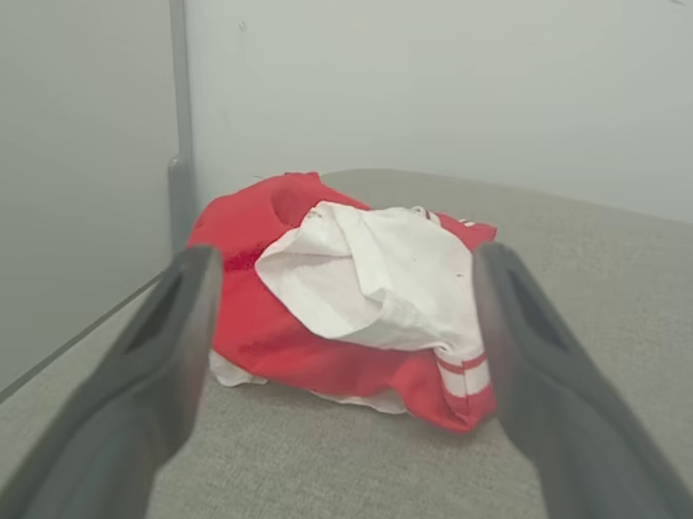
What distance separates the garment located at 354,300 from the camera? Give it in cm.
30.4 cm
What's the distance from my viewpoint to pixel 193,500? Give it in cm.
27.8 cm
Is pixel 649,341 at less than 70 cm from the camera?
Yep
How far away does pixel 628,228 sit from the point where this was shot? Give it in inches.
19.2 in
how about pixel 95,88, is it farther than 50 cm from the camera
Yep
